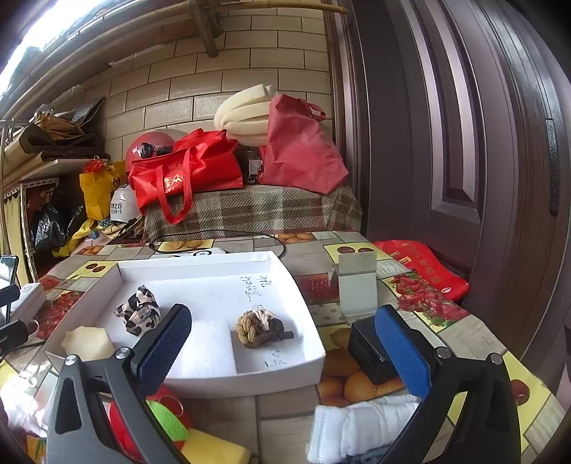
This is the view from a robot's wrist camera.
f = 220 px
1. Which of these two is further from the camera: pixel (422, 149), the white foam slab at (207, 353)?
Pixel (422, 149), by depth.
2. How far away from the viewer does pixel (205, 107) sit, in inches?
Its depth is about 33.1 in.
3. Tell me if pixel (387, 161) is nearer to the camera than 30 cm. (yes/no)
no
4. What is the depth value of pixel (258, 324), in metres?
I'd say 0.227 m.
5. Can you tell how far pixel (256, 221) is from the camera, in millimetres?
Depth: 676 mm.
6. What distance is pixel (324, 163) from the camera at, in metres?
It's 0.604 m away.
